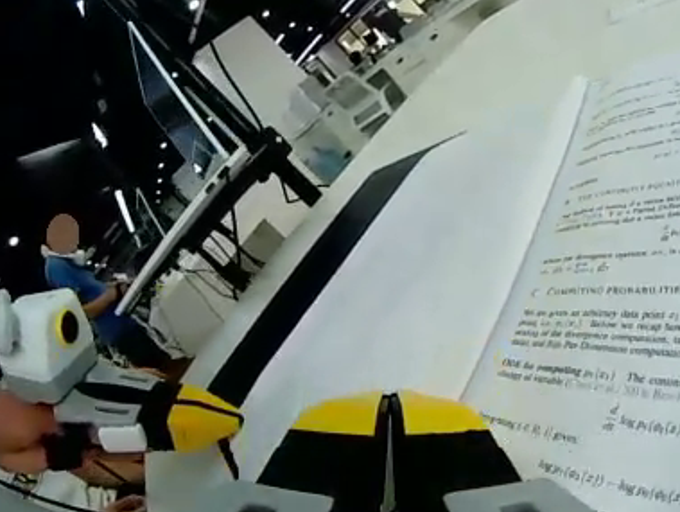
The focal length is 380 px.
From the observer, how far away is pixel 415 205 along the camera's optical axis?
27.4cm

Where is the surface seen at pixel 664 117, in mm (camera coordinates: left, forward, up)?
(-143, 114, 60)

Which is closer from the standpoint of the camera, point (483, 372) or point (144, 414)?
point (483, 372)

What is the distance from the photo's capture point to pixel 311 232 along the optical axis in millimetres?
469

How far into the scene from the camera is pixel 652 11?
0.619ft

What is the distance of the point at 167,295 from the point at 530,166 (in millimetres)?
1721

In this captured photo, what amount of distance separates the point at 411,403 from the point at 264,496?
56 millimetres

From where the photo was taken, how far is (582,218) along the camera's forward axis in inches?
4.95

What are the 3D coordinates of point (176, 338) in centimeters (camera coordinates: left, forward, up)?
(79.4, 169.0, -40.3)

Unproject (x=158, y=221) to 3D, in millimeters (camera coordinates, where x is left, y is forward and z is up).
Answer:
(680, 1300, 117)

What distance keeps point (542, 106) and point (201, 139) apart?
413 mm

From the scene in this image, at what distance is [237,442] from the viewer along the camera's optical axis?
21.8 cm

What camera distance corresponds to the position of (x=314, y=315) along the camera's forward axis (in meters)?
0.272

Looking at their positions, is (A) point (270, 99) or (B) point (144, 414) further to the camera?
(A) point (270, 99)

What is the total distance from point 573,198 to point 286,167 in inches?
20.78

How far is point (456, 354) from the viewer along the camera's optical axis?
133mm

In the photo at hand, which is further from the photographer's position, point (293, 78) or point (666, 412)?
point (293, 78)

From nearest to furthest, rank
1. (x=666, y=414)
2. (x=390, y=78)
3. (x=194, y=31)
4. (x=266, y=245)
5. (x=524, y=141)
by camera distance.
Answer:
(x=666, y=414) → (x=524, y=141) → (x=266, y=245) → (x=390, y=78) → (x=194, y=31)

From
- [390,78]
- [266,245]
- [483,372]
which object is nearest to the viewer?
[483,372]

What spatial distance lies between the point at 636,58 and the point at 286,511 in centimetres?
29.8

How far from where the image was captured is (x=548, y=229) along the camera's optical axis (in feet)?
0.456

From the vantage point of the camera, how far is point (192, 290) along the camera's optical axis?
158.2 cm

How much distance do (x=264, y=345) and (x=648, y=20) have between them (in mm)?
430
